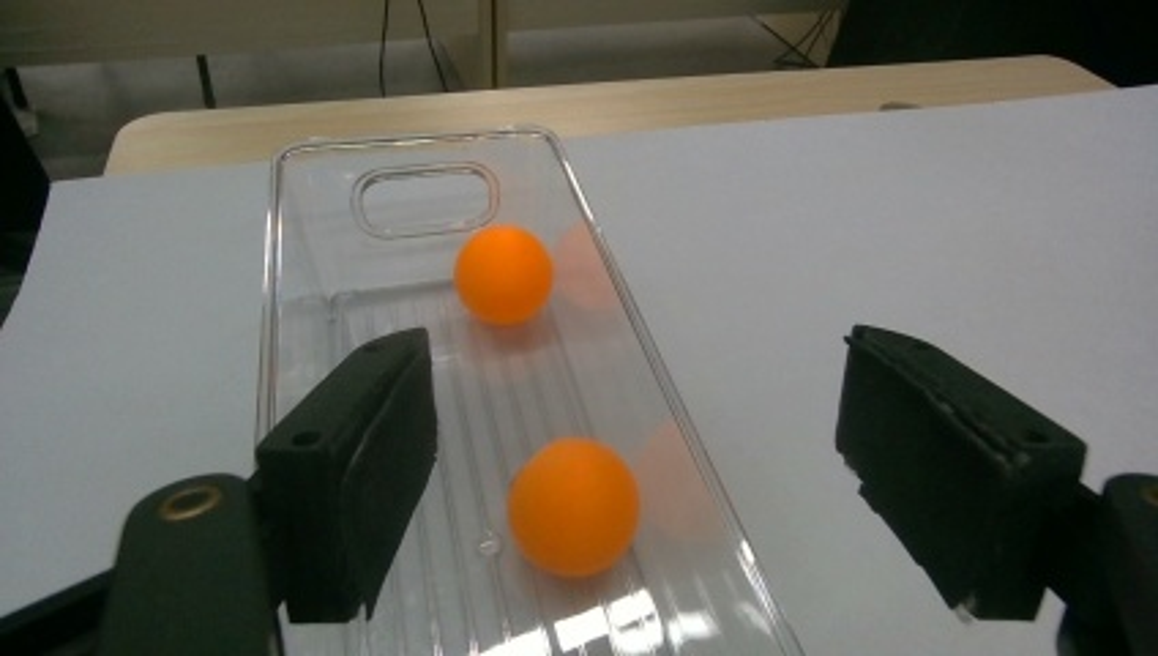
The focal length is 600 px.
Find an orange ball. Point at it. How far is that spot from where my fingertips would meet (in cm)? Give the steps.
Where the fingertips would meet: at (630, 367), depth ≈ 11.4 cm
Orange ball: at (572, 498), depth ≈ 16.7 cm
Ahead = object depth - fingertip depth = 16.7 - 11.4 = 5.3 cm
Right of the fingertips ≈ -1.2 cm
Down from the fingertips ≈ 4.0 cm
Straight-line distance = √(ahead² + right² + down²) = √(5.3² + (-1.2)² + 4.0²) = 6.7 cm
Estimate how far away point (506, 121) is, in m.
0.396
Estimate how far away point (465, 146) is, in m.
0.223
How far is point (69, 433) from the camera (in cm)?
20.9
